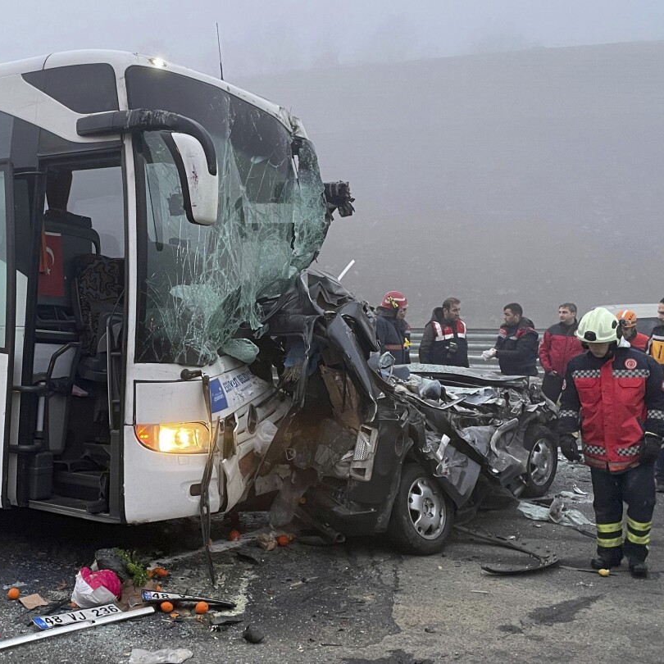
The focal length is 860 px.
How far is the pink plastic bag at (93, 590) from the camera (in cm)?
480.5
